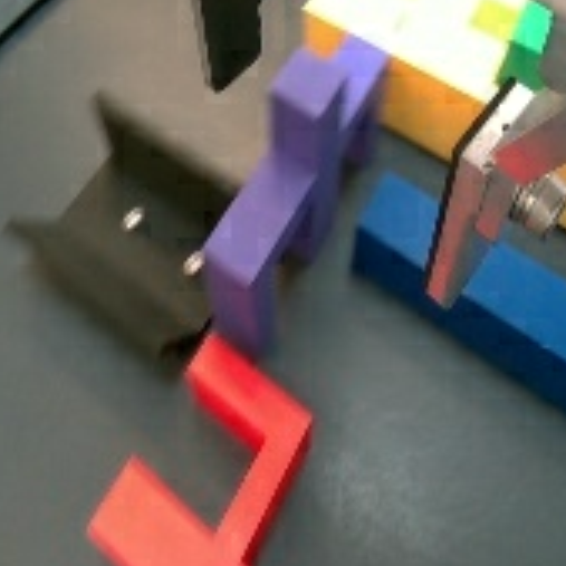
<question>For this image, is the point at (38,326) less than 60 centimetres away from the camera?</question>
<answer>yep</answer>
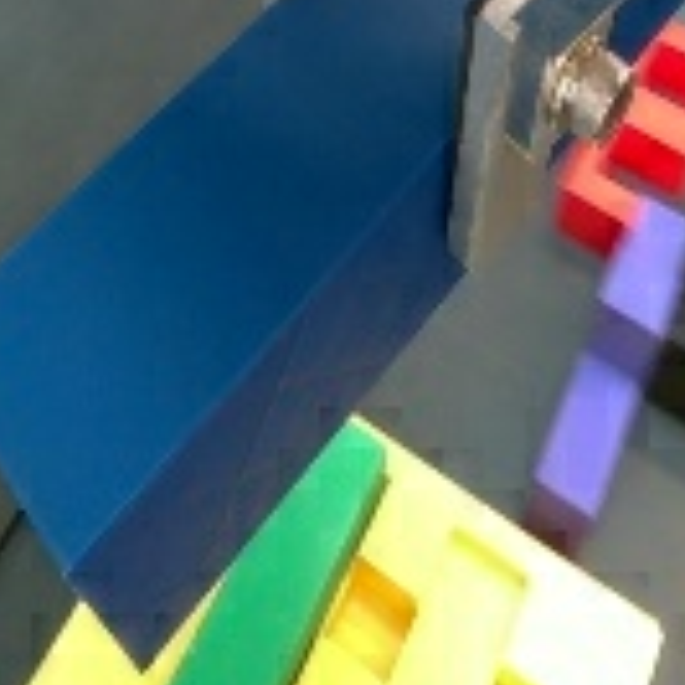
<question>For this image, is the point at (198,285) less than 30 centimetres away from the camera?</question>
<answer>yep</answer>
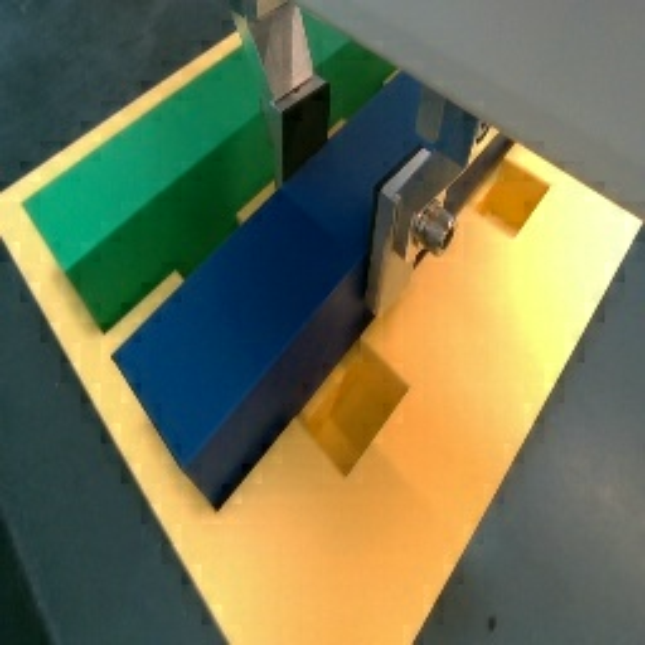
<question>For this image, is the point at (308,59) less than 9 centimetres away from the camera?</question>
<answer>nope</answer>
